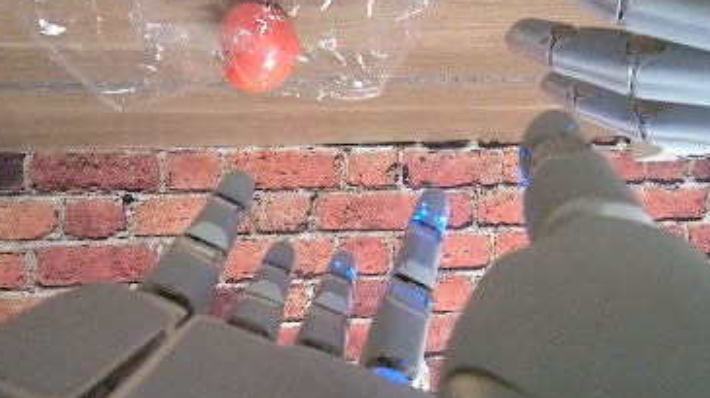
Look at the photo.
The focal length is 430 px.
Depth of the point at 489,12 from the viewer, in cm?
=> 36.5
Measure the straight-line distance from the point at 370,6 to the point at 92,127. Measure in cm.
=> 43.0
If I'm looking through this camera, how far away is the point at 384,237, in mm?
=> 739
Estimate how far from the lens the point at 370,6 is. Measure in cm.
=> 34.4
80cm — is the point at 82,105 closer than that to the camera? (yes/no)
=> Yes.
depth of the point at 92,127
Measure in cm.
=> 57.9
